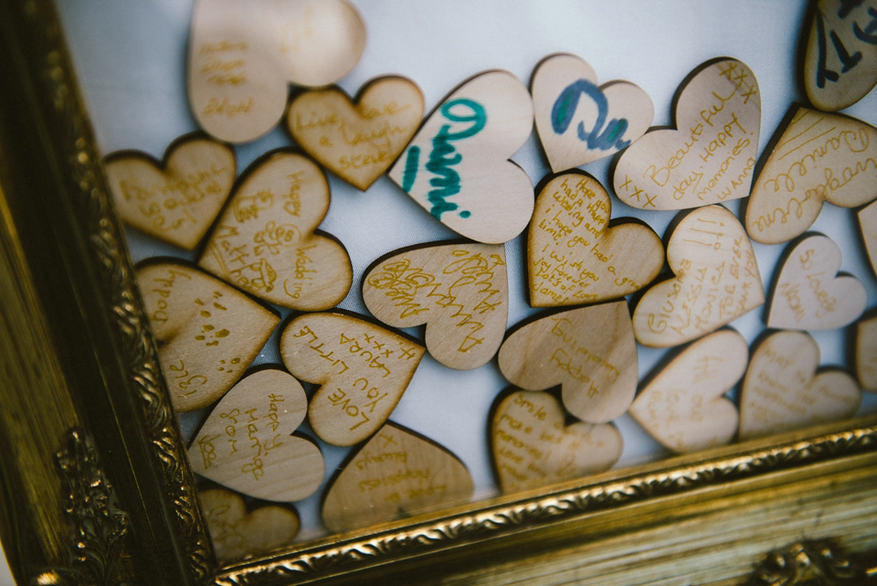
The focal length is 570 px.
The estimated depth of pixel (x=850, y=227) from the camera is 16.4 cm.
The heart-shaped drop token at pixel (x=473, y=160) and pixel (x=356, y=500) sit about 9.6 cm from each other.
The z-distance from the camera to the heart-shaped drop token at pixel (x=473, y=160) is 13.7 cm.
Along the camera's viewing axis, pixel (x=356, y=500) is 15.7 cm out.
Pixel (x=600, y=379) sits 16.1 cm from the camera.
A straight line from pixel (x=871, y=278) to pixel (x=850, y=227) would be 1.9 cm long.
